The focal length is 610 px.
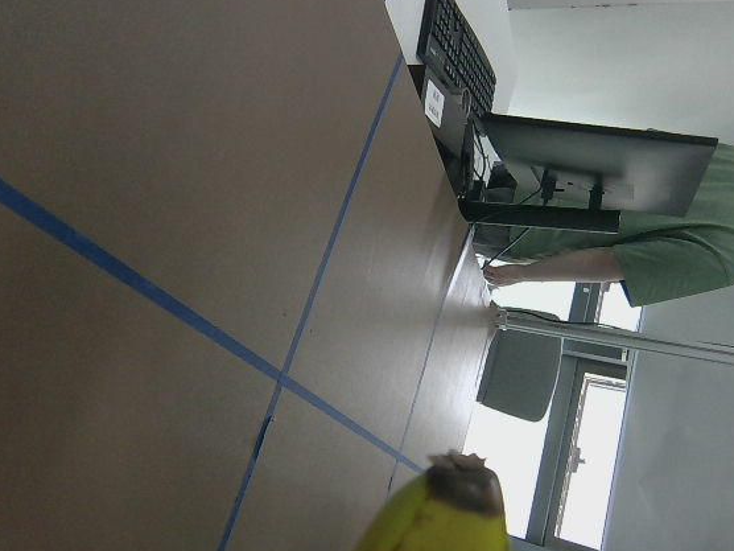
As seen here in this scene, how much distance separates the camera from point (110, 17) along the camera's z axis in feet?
1.126

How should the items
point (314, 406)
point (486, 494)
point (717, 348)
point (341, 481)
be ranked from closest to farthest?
1. point (486, 494)
2. point (314, 406)
3. point (341, 481)
4. point (717, 348)

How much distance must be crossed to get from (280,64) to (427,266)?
1.483 feet

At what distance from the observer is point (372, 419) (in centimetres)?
78.9

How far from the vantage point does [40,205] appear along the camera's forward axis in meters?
0.320

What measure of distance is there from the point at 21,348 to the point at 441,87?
0.771 m

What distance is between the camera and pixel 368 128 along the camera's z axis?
65.7 centimetres

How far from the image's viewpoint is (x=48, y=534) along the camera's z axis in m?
0.353

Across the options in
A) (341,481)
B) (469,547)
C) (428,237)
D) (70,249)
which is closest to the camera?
(469,547)

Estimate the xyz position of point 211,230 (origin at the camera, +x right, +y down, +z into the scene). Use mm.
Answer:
(-114, -33, 448)

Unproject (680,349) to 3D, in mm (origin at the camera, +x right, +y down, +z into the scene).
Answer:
(614, 145, 1213)

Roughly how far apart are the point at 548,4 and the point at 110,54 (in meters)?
2.101

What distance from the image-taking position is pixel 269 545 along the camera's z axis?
59.3 centimetres

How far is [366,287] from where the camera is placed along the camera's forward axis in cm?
70.9

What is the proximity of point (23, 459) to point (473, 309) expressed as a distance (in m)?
0.914

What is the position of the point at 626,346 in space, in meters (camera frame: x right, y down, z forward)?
(0.530, 0.146, 1.264)

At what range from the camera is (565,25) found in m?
2.193

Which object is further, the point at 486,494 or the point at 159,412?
the point at 159,412

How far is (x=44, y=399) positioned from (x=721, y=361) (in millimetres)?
1193

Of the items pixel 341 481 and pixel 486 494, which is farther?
pixel 341 481

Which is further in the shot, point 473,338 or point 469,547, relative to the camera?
point 473,338

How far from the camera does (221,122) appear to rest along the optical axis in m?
0.441

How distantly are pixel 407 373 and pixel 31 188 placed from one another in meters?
0.642
